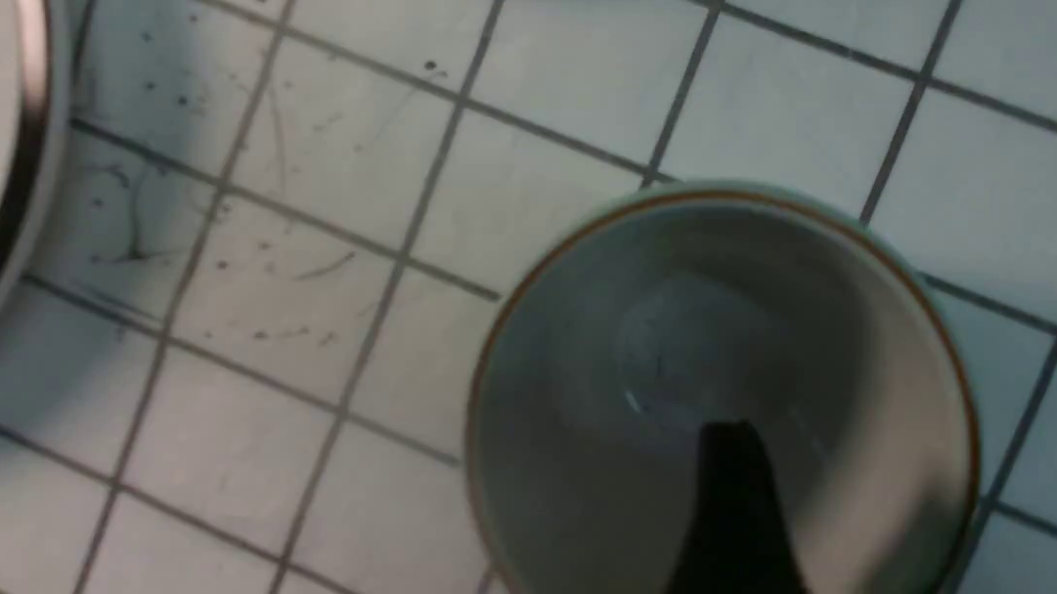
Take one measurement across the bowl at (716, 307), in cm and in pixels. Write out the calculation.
Actual span ≈ 7.0 cm
Edge pixels: (472, 387), (968, 387)
Span in pixels = 968 − 472 = 496 px
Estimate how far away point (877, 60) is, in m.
0.20
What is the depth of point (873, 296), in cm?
13.3
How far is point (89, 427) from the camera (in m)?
0.22
